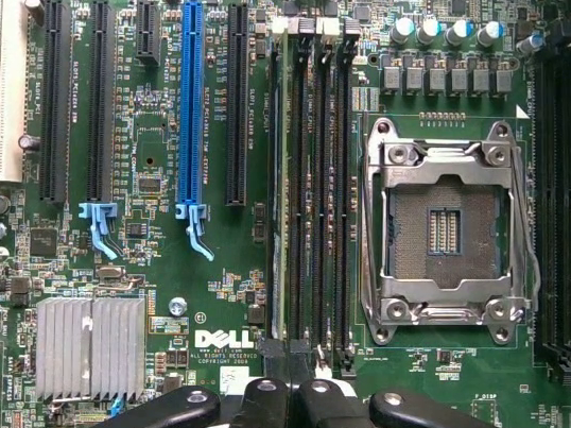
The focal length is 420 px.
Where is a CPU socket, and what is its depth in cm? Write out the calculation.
Pixel: (443, 244)
Endpoints: (445, 140), (445, 324)
Span in pixels = 324 - 140 = 184 px
Physical span ≈ 8.4 cm
Distance = focal length × physical span / span in pixels = 420 × 8.4 / 184 = 19.2 cm
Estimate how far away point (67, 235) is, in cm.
19.1
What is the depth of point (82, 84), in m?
0.19
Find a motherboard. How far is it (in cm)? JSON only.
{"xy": [217, 152], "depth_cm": 19.4}
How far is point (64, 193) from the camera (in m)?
0.19
